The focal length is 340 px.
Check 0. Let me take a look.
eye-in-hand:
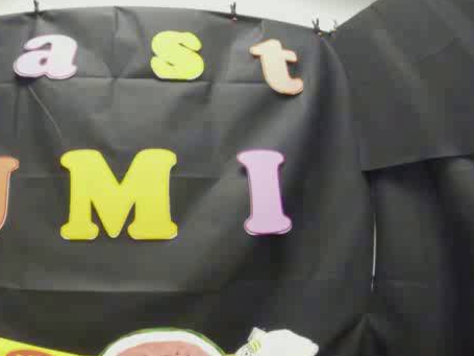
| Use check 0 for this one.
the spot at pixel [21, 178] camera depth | 902 millimeters |
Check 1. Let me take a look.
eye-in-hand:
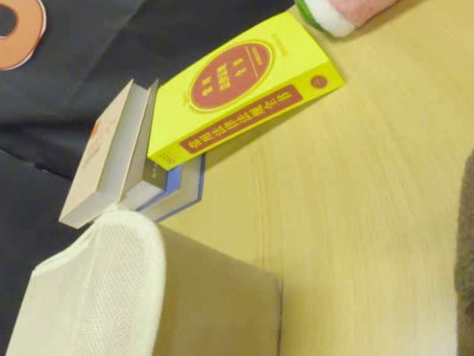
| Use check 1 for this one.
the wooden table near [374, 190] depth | 276 millimeters |
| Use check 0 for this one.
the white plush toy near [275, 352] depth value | 671 millimeters |
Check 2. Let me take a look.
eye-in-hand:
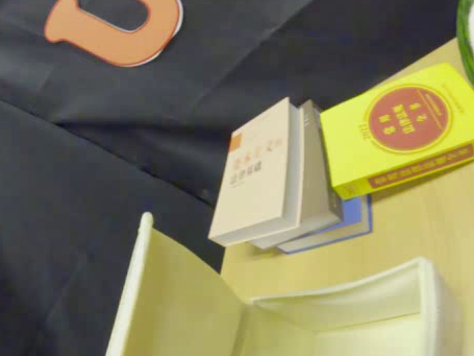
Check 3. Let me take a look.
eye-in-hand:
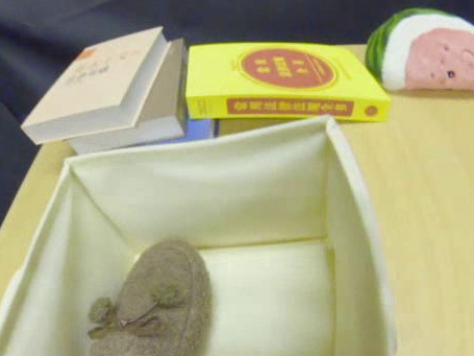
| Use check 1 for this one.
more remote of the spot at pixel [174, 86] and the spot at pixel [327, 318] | the spot at pixel [174, 86] |
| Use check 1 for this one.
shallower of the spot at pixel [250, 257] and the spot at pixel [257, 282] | the spot at pixel [257, 282] |
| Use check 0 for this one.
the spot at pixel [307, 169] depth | 1195 millimeters |
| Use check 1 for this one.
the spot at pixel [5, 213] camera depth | 827 millimeters |
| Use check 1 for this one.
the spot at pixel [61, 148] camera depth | 920 millimeters |
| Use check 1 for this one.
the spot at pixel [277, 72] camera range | 384 millimeters |
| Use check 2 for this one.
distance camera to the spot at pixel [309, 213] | 499 millimeters |
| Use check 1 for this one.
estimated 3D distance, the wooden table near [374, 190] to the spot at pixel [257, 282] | 135 millimeters |
